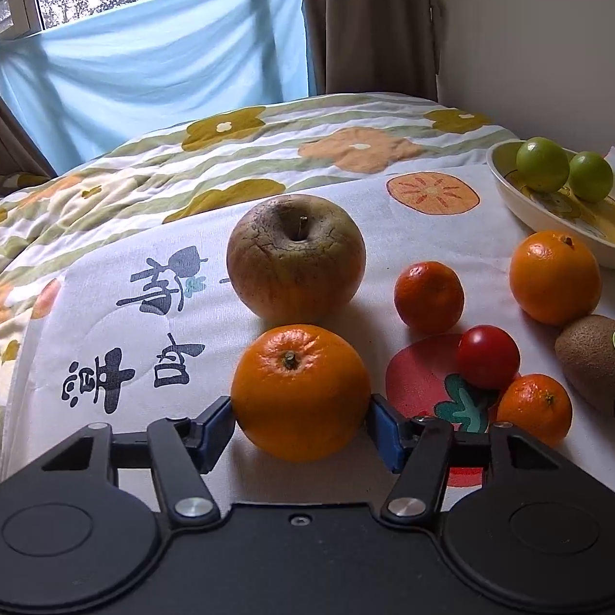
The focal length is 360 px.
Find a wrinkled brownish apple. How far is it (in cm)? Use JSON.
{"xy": [296, 262], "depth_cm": 16.2}
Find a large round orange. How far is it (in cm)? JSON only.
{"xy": [300, 390], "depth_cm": 12.2}
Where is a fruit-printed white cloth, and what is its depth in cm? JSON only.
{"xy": [113, 296], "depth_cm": 24.4}
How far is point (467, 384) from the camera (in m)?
0.17
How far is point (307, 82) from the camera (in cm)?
130.0
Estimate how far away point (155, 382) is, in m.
0.19
